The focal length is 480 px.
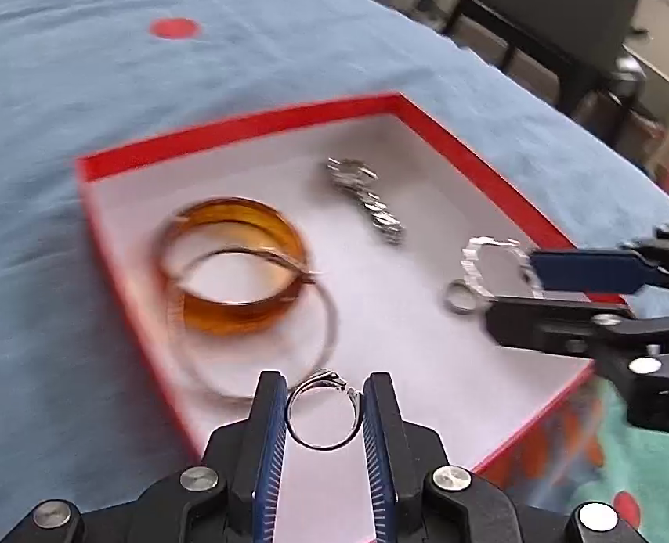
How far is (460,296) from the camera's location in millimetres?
244

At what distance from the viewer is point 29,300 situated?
17.9 centimetres

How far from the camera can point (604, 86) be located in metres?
0.92

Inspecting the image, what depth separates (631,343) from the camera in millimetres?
121

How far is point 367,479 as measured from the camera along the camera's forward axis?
176 millimetres

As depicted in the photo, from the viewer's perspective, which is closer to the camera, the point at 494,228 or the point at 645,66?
the point at 494,228

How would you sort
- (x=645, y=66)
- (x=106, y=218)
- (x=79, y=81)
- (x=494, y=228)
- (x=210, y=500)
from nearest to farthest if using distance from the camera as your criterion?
(x=210, y=500), (x=106, y=218), (x=494, y=228), (x=79, y=81), (x=645, y=66)

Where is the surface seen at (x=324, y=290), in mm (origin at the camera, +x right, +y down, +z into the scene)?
(-5, 9, 230)

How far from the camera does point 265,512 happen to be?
0.07 meters

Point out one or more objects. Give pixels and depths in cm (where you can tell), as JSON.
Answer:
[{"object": "twisted silver hoop earring", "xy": [493, 266]}, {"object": "red box", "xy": [234, 128], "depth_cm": 24.5}, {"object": "thin silver ring", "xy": [321, 418]}]

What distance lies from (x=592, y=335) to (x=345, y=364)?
0.351 feet

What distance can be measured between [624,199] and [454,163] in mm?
181

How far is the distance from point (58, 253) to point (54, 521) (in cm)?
17.0

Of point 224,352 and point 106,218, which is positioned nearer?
point 224,352

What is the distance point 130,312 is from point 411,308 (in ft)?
0.43

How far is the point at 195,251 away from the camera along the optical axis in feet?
0.74

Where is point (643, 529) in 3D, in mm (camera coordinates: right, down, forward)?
(152, 127, 176)

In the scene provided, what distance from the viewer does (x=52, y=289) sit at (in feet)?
0.61
